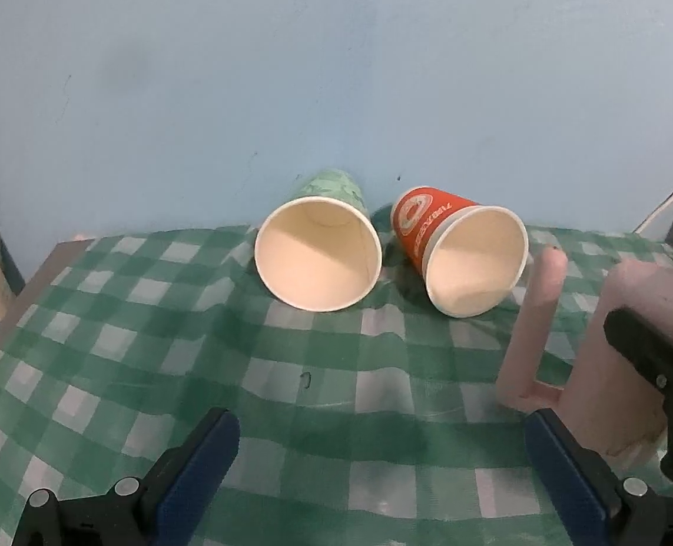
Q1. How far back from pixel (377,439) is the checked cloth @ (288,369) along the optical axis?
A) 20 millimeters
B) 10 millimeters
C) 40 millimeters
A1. C

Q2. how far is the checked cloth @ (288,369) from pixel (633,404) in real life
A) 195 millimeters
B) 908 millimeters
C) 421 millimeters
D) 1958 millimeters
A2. A

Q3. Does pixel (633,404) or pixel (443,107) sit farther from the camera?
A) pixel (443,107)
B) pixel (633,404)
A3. A

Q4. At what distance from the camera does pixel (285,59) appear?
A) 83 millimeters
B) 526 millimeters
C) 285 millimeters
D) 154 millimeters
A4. C

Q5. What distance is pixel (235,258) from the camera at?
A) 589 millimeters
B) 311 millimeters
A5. B

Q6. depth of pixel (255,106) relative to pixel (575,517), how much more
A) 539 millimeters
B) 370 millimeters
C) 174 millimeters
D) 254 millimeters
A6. D

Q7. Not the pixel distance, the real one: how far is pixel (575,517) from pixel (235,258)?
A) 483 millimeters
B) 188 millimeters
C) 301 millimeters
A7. C

